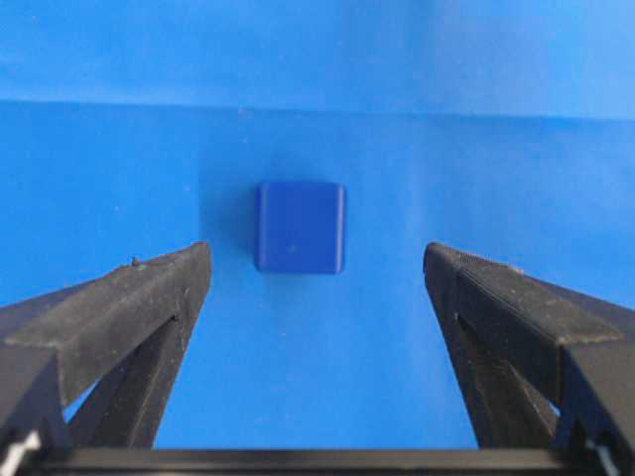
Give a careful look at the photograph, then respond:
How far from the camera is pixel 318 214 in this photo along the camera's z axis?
276 mm

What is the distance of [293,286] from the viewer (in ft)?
1.044

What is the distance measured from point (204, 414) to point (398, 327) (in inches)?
4.24

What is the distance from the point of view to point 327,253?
0.277 metres

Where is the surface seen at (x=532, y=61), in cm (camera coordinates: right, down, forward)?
(11.3, -8.6, 31.6)

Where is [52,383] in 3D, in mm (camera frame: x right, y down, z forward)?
(-37, 22, 91)

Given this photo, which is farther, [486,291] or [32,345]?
[486,291]

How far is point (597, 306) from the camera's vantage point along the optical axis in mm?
107

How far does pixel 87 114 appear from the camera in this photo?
304 millimetres

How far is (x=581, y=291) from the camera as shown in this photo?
12.97 inches

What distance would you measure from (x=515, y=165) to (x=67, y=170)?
223 millimetres

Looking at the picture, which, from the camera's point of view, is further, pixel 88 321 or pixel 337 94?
pixel 337 94

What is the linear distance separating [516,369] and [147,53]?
9.94 inches

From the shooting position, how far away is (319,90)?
1.018 feet

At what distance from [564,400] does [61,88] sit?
279mm

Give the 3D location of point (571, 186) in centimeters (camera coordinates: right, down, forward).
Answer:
(13.7, -2.4, 32.4)

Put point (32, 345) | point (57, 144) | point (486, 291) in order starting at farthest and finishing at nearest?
point (57, 144)
point (486, 291)
point (32, 345)

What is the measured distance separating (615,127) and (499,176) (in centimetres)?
6.5

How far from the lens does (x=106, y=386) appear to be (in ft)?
0.435

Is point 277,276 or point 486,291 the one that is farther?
point 277,276

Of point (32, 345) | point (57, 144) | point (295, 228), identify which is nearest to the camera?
point (32, 345)

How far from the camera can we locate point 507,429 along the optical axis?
0.122m

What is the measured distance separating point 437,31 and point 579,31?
0.073 meters
